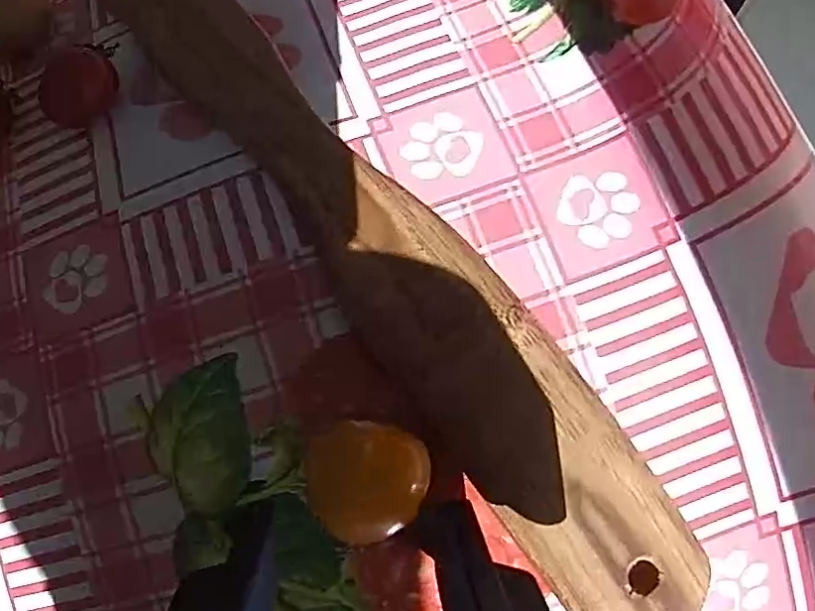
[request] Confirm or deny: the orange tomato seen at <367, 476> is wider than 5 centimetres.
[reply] No.
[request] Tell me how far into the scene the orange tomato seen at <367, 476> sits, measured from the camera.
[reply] Approx. 11.4 centimetres.
